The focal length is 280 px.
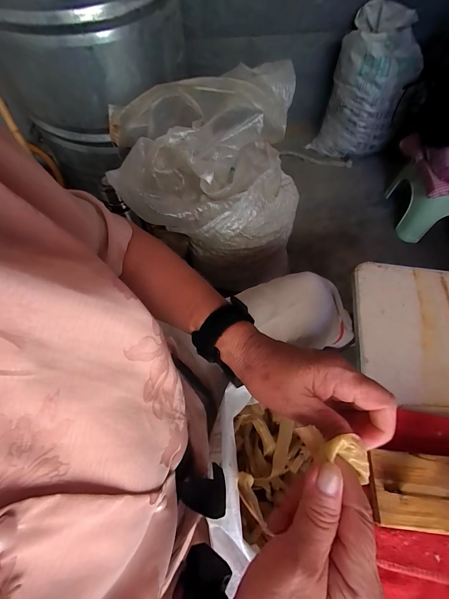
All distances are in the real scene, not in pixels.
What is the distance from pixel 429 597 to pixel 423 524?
2.02 inches

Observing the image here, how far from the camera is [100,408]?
15.1 centimetres

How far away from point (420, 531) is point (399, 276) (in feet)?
0.941

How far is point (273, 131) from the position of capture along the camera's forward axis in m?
0.646

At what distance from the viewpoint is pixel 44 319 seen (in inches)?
5.12

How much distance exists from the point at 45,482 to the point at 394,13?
1565 mm

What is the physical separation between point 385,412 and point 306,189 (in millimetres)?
1249

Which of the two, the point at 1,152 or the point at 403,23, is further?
the point at 403,23

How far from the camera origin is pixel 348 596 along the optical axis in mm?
144

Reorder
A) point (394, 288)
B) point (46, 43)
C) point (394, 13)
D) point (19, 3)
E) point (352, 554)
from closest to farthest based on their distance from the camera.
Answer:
point (352, 554) → point (394, 288) → point (19, 3) → point (46, 43) → point (394, 13)

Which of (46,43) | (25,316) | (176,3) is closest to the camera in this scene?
(25,316)

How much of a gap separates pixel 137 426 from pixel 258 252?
24.76 inches

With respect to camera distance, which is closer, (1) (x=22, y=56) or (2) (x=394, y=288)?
(2) (x=394, y=288)

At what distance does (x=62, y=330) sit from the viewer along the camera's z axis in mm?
137

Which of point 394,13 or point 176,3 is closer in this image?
point 176,3

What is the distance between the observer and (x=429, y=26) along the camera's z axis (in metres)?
1.015

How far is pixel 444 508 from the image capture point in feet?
0.802

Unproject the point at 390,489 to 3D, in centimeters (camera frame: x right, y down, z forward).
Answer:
(15.0, 17.2, 25.4)

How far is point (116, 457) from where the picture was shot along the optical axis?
0.507ft

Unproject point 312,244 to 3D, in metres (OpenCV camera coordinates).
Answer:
(0.336, -0.209, 1.054)

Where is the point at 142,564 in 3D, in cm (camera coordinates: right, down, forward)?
(-4.9, 15.9, 16.7)

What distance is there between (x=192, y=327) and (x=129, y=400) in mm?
114

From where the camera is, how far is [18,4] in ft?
1.872
